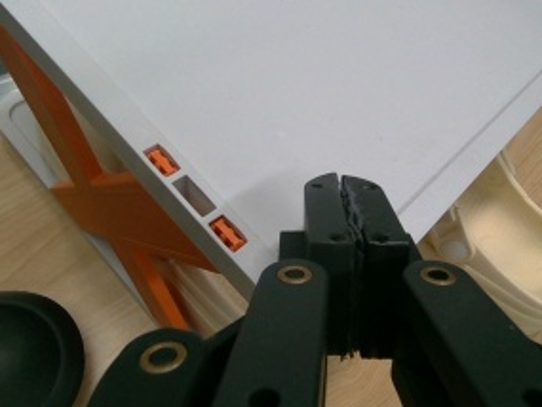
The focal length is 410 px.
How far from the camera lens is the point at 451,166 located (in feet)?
0.437

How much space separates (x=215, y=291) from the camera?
0.693 ft

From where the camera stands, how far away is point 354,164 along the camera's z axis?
0.417 ft

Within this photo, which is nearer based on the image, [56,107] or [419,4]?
[56,107]

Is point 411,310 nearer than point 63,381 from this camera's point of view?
Yes

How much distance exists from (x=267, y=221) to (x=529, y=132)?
427mm

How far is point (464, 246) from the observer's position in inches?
9.90

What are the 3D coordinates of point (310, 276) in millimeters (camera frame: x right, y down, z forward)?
(7, 13, 71)

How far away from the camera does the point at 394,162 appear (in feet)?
0.428

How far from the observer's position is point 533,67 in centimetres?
17.4

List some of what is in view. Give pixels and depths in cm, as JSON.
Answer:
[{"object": "clog", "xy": [512, 253], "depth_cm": 26.0}]

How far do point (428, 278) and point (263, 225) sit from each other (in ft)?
0.164

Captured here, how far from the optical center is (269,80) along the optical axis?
0.137 m

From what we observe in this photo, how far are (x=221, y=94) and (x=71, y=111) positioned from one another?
0.209 feet

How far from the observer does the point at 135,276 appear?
0.212 m

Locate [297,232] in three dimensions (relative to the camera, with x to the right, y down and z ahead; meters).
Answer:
(0.006, 0.007, 0.091)

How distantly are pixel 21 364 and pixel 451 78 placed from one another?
237mm

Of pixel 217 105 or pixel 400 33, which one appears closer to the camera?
pixel 217 105
